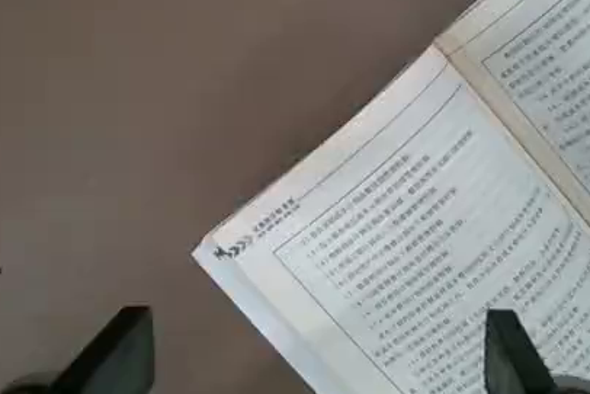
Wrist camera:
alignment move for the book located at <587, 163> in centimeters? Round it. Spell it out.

Right twelve centimetres; up two centimetres.

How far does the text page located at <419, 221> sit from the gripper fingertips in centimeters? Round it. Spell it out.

Eleven centimetres.

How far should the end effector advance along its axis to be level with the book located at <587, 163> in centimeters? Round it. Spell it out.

Thirteen centimetres.

